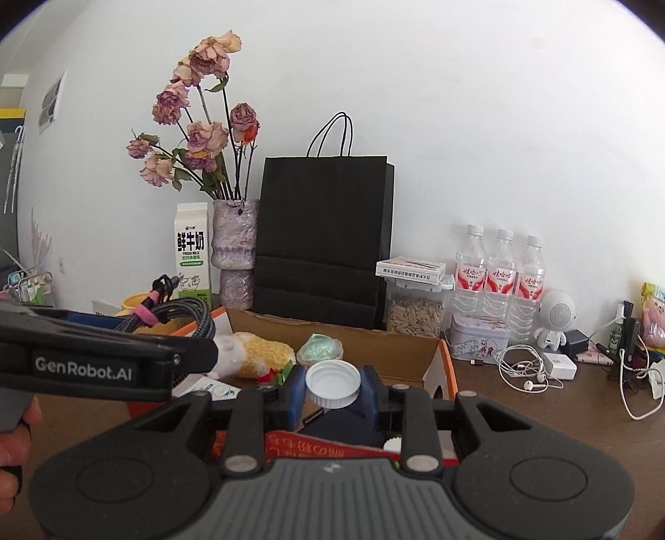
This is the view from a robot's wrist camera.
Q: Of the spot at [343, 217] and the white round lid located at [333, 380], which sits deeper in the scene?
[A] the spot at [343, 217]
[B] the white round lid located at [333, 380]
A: A
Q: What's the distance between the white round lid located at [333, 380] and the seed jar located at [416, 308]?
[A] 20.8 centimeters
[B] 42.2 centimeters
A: B
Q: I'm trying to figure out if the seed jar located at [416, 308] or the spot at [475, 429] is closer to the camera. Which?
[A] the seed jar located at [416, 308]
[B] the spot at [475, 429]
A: B
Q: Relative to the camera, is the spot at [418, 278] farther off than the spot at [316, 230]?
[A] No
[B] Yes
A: A
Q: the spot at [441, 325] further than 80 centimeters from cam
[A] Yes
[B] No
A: B
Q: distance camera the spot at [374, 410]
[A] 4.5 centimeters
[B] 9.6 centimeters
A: B
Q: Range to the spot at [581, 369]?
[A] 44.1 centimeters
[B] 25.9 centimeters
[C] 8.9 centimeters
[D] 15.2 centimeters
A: A
